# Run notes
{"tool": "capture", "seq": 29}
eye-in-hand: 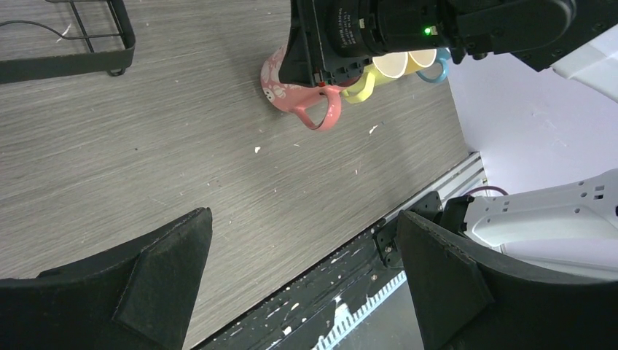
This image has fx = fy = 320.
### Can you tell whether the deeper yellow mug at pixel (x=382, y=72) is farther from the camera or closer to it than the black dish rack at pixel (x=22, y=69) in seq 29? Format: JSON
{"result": "farther"}

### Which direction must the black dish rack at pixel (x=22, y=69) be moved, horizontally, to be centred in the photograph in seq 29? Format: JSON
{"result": "right"}

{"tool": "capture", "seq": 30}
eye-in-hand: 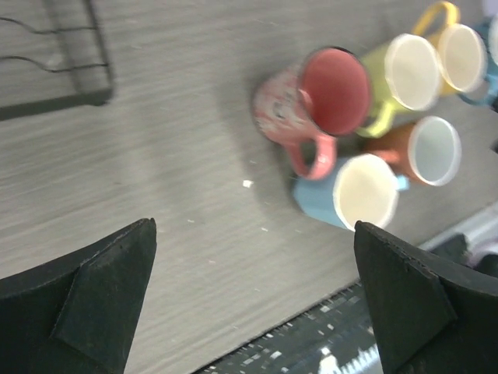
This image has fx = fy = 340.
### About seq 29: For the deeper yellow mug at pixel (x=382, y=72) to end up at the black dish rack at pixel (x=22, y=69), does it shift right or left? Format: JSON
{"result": "left"}

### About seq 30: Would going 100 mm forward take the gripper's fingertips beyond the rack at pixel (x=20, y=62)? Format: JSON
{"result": false}

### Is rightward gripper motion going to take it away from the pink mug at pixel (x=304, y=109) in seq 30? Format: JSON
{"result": false}

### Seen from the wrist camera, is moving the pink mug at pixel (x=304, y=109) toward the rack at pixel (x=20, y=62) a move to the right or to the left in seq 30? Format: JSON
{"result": "left"}

